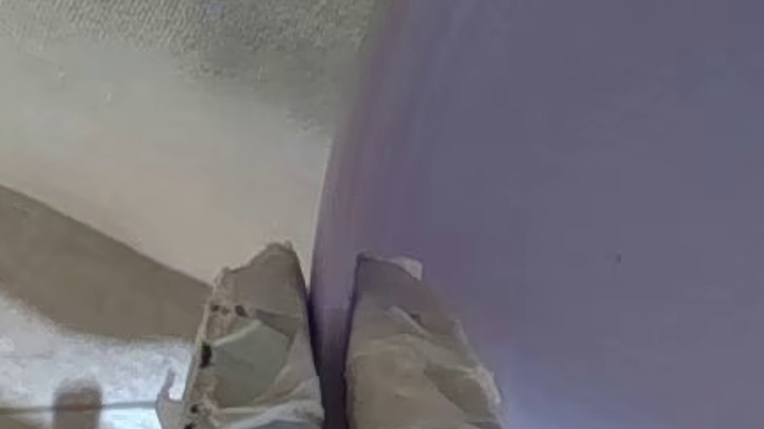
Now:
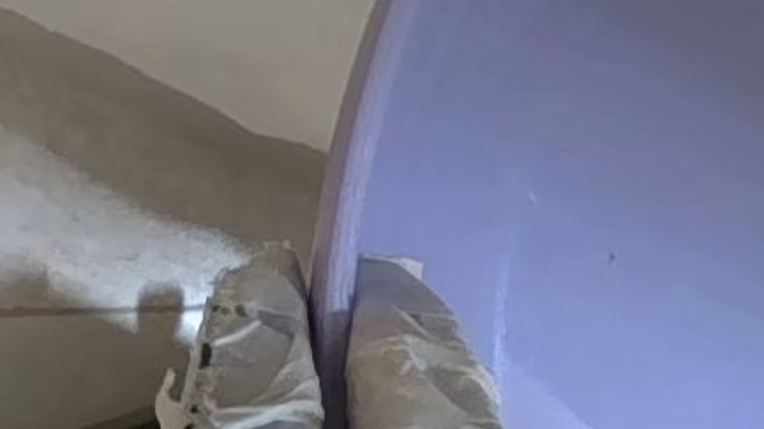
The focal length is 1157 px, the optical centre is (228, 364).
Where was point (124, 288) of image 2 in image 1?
[39, 387]
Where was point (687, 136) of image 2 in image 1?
hidden
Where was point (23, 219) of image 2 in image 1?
out of view
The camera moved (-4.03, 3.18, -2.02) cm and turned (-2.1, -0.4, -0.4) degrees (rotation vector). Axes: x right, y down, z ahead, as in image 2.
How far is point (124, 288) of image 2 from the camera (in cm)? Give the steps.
Match in image 1: (39, 387)
Lens distortion: small
Corrected for the turn = (39, 387) rotated by (2.1, 0.4, 0.4) degrees = (47, 343)
Shift in x = 47 - 124 = -77 px
Pixels from centre = 47 - 228 = -181 px
Depth = (focal length * move right - pixels from centre * move ahead) / shift = (1157 * (-4.03) - (-181) * (-2.02)) / (-77) = (-4662.71 - 365.62) / (-77) = -5028.33 / (-77) = 65.3 cm
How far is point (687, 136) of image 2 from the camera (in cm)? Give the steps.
Match in image 1: hidden, so can't triangulate
Depth by eye ≈ 17.2 cm
